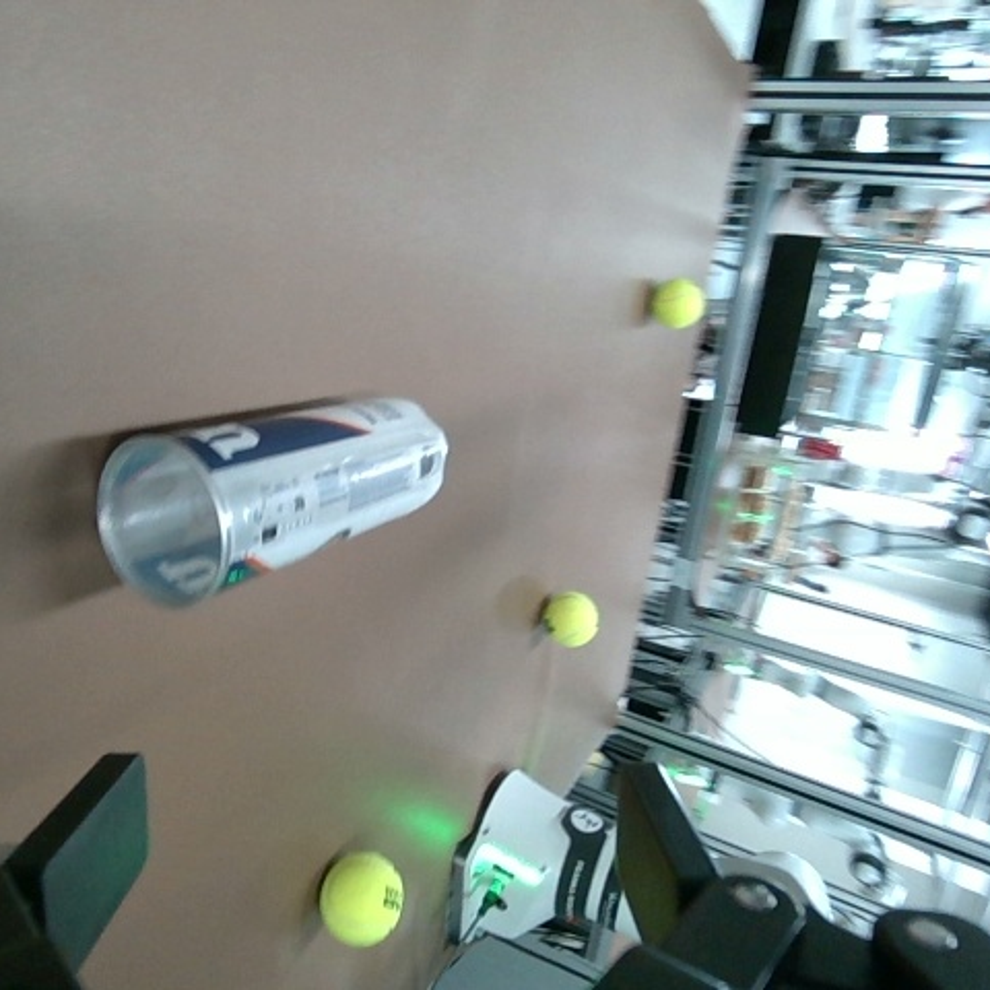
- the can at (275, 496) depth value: 36.3 centimetres
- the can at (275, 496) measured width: 7.5 centimetres
